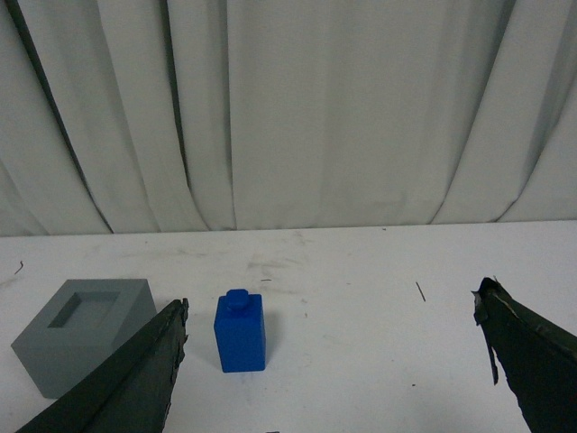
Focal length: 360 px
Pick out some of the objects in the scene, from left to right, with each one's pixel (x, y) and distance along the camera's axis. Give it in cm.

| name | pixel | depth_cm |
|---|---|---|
| gray box | [86, 321] | 35.6 |
| white curtain | [125, 115] | 47.6 |
| blue plastic block | [239, 319] | 34.6 |

